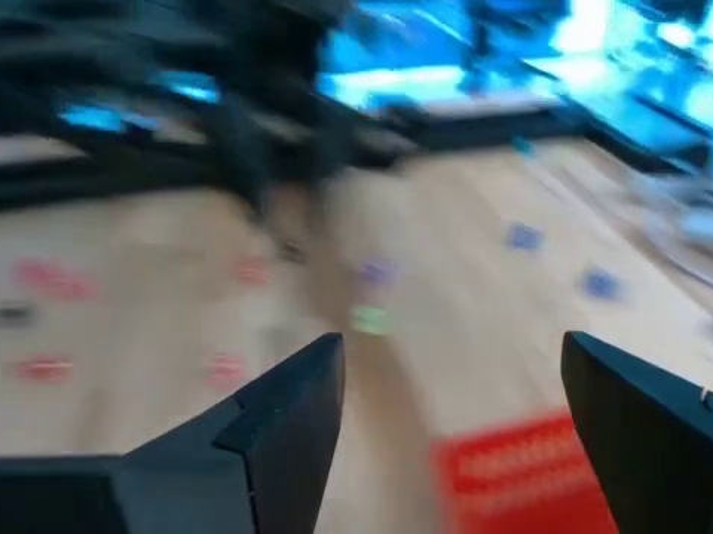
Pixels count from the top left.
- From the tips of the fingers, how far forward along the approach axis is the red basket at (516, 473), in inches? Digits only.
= 2.9
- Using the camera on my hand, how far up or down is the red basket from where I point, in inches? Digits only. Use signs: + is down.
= +4.3
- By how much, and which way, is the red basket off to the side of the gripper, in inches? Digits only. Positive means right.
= +1.4
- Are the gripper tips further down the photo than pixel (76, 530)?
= no
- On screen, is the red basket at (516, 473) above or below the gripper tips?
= below
